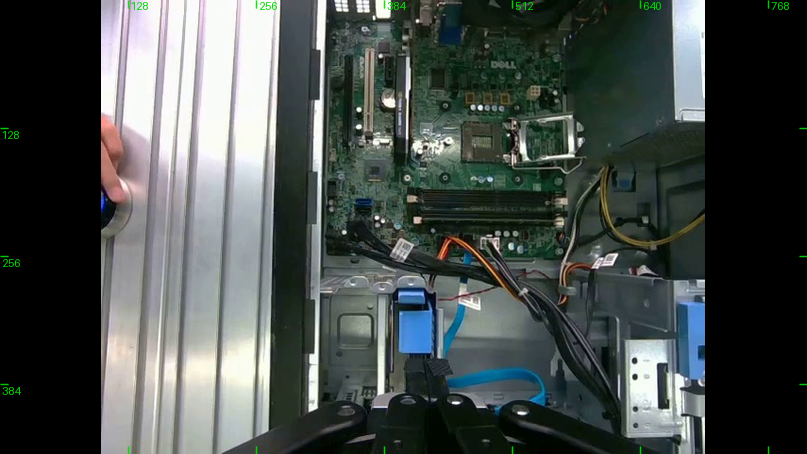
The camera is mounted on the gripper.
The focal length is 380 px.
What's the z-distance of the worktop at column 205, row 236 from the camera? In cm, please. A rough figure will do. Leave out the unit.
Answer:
39
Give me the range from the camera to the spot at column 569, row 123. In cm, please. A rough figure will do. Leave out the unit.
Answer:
37
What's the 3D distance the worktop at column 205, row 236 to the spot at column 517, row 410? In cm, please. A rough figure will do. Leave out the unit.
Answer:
38
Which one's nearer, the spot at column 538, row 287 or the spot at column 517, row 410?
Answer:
spot at column 517, row 410
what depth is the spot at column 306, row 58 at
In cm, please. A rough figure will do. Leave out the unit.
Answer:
23
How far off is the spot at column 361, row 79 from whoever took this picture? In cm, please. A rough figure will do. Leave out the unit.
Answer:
39
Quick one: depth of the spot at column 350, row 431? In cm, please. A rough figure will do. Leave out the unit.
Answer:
10
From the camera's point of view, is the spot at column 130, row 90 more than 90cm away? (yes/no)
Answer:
no
